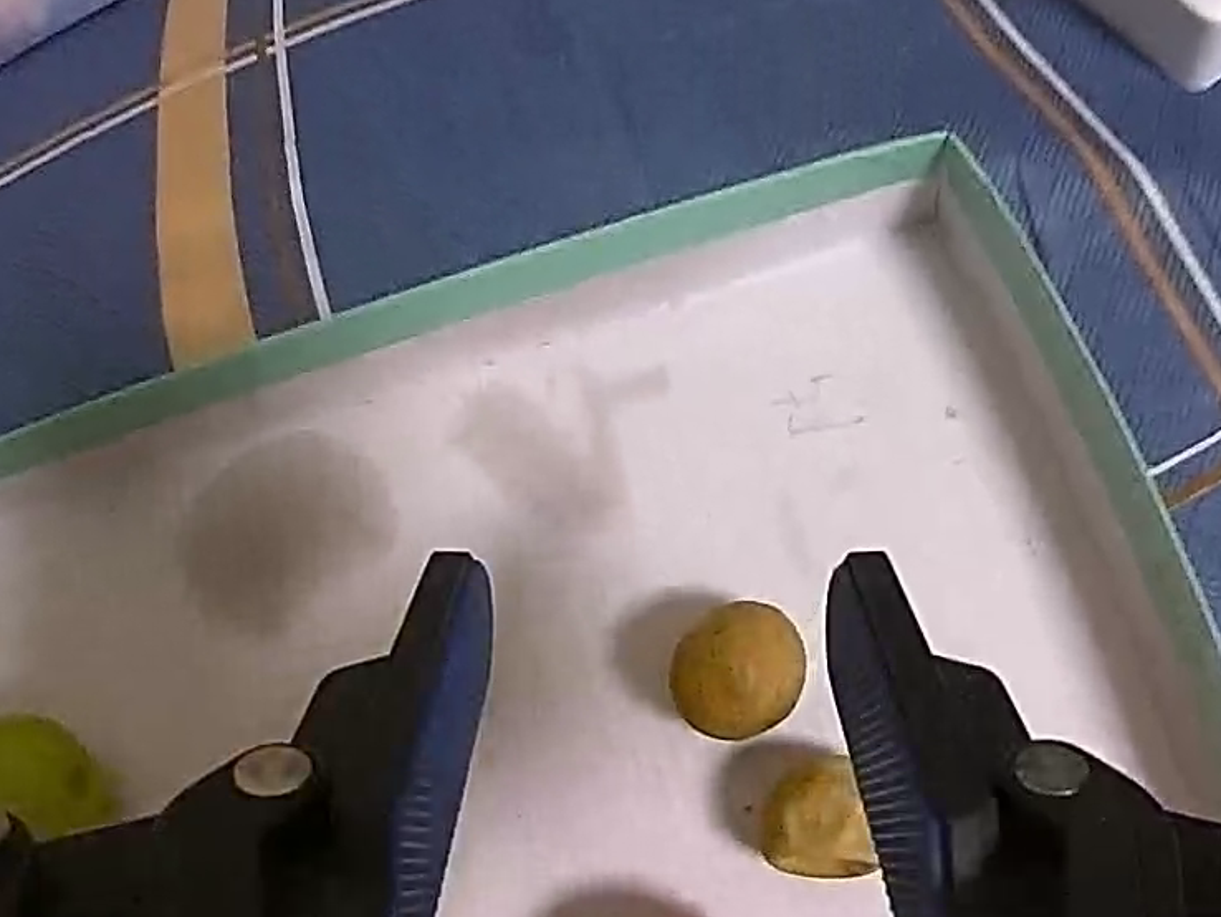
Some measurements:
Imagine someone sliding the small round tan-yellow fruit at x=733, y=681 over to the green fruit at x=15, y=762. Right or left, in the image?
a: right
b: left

b

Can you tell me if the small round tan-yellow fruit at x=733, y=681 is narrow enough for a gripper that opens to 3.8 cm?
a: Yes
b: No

a

